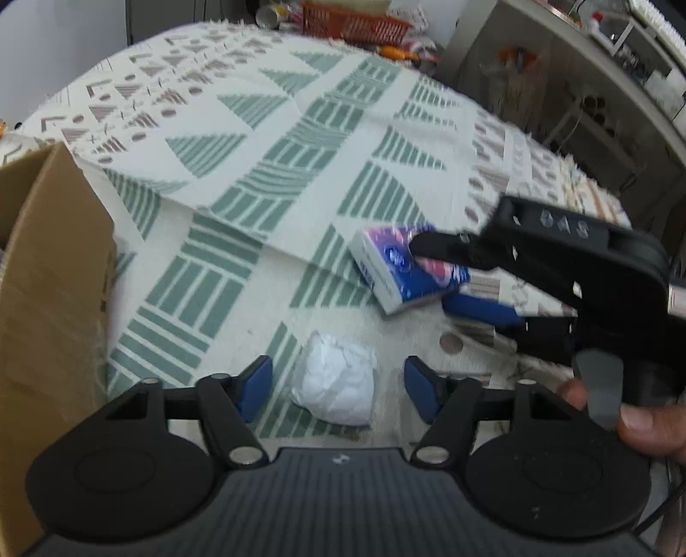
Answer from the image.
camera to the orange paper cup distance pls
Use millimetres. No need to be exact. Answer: can't see any orange paper cup
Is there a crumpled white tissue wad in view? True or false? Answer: true
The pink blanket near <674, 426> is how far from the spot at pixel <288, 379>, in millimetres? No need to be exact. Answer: not visible
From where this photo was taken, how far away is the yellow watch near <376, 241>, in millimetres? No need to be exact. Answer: no yellow watch in this image
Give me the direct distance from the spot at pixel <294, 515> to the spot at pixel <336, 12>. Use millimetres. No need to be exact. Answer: 575mm
